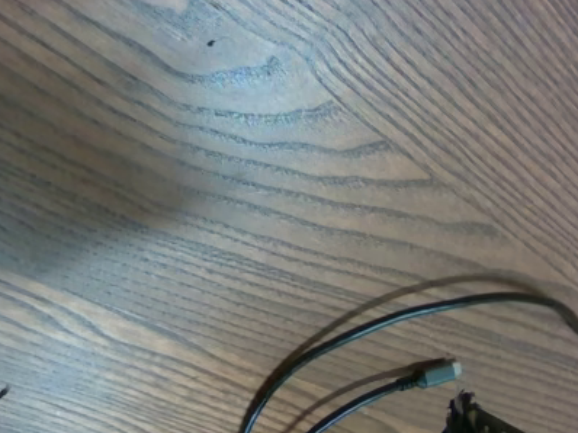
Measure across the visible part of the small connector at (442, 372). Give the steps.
Actual size ≈ 2.8 cm
Edges: (417, 381), (460, 366)
Apparent size = √((460 − 417)² + (381 − 366)²) = 46 px
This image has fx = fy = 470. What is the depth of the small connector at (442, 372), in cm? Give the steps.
Distance = focal length × actual size ÷ apparent size = 470 × 2.8 ÷ 46 = 28.6 cm
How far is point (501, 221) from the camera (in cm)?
23.8
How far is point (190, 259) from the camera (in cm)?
20.2
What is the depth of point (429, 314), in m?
0.253
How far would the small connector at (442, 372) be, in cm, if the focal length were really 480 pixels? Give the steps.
Distance = focal length × actual size ÷ apparent size = 480 × 2.8 ÷ 46 = 29.2 cm
